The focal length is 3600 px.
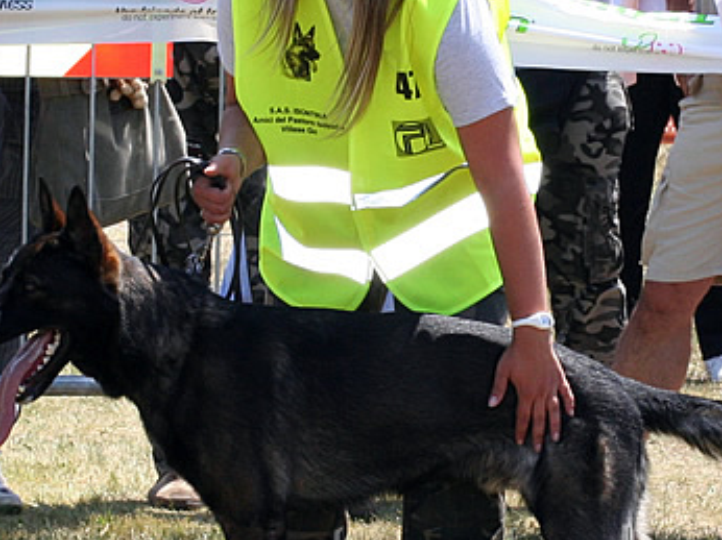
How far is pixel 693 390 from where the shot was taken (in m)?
14.7

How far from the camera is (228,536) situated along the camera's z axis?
25.2 feet

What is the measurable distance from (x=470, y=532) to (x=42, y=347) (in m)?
1.03

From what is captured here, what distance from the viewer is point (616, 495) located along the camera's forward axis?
24.7ft

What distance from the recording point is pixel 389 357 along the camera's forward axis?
7625 millimetres

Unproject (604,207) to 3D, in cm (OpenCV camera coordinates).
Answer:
(77, -20, 1142)

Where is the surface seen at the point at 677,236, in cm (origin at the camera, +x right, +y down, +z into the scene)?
(94, -10, 1068)

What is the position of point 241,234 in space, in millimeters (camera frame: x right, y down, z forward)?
(-314, -93, 9415)

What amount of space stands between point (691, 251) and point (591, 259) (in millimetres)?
1005

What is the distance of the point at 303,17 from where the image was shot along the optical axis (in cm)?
765

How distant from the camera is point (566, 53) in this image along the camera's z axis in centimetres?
1101

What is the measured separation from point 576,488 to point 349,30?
42.1 inches

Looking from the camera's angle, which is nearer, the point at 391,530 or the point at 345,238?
the point at 345,238

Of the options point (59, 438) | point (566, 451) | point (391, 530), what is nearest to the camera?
point (566, 451)

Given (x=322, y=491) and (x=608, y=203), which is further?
(x=608, y=203)

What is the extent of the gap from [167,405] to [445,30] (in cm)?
107

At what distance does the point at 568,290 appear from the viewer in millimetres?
11787

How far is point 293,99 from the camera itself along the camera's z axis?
7767 millimetres

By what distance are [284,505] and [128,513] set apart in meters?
3.57

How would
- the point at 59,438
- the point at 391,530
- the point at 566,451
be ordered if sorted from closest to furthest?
the point at 566,451, the point at 391,530, the point at 59,438

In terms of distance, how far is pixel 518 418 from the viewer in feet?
24.3

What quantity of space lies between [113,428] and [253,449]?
582cm
